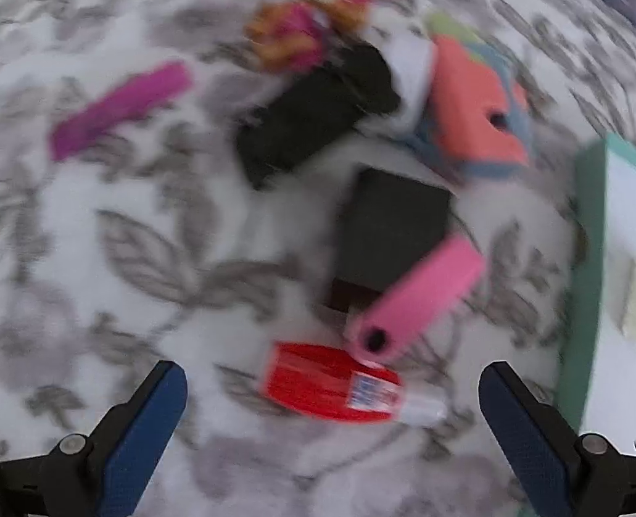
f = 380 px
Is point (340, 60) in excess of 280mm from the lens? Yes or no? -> no
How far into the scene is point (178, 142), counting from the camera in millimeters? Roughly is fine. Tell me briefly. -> Roughly 165mm.
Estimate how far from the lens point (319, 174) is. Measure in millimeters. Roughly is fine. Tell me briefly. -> It's roughly 168mm from the lens.
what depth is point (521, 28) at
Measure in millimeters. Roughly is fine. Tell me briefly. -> 208mm from the camera.
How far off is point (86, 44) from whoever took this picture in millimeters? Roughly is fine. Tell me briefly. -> I'd estimate 171mm.
